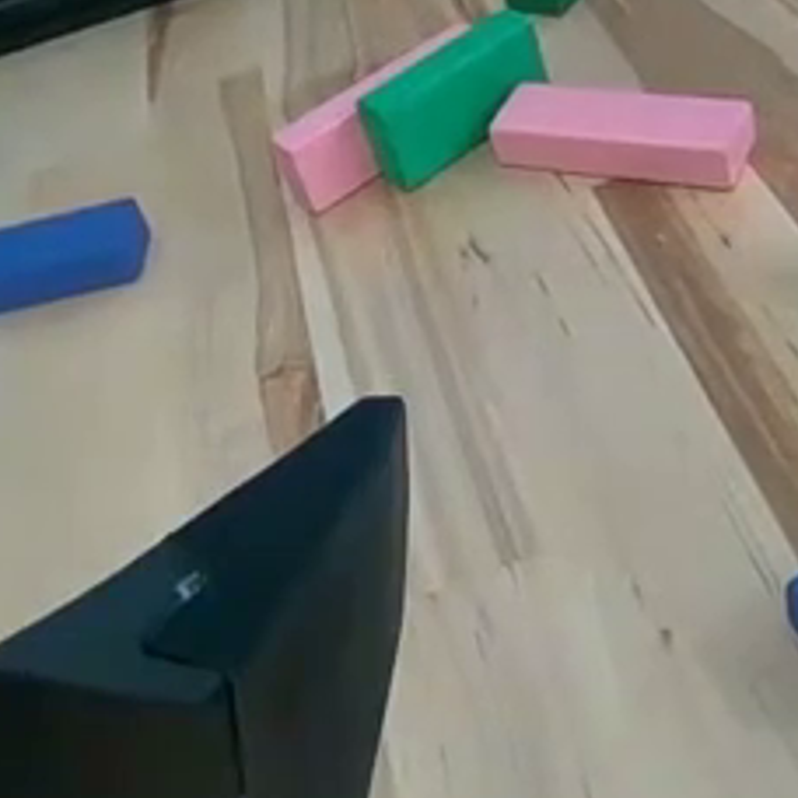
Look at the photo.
> Which has fewer pixel columns between it and the image's left edge: the pink block at column 642, row 138 or the blue block at column 64, row 253?
the blue block
> If the pink block at column 642, row 138 should be pushed away from the blue block at column 64, row 253, do the fingers go on its left or right side in the camera image?
left
